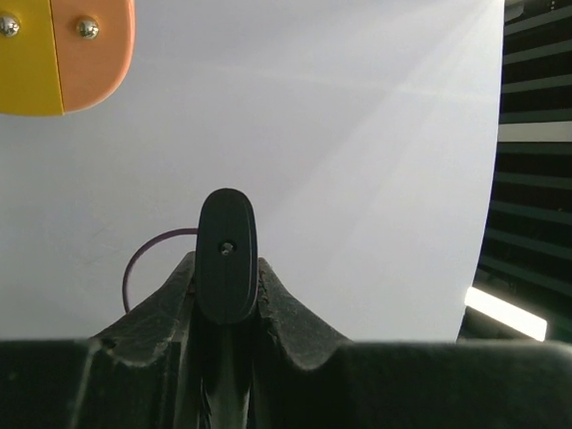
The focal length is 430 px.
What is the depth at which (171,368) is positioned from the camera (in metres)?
0.061

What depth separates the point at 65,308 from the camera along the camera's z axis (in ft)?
2.375

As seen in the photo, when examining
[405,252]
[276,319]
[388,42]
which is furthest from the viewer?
[405,252]

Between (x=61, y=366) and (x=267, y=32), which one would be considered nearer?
(x=61, y=366)

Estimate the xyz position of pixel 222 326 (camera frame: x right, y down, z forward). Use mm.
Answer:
(-14, 24, 91)

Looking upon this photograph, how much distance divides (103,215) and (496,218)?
230.0 cm

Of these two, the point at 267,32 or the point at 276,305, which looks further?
the point at 267,32

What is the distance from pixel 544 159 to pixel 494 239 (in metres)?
0.480

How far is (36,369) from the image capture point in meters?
0.031

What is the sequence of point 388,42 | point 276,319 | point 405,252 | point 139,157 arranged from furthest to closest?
point 405,252
point 388,42
point 139,157
point 276,319

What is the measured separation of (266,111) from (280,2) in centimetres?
18.9

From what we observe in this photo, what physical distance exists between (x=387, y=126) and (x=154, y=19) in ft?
1.511

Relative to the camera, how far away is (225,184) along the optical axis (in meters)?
0.769

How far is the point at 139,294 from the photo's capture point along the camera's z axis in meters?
0.758

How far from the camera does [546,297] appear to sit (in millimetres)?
2171

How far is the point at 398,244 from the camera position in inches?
34.47

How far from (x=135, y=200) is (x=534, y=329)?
211.2cm

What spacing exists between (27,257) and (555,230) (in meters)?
2.299

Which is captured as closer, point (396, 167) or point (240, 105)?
point (240, 105)

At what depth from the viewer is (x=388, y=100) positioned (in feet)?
2.719

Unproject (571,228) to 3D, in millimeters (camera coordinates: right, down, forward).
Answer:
(1307, 65, 2147)

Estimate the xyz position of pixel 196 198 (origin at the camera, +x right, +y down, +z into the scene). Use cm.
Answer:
(-16.1, -3.0, 75.8)

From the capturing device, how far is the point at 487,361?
3.6 centimetres
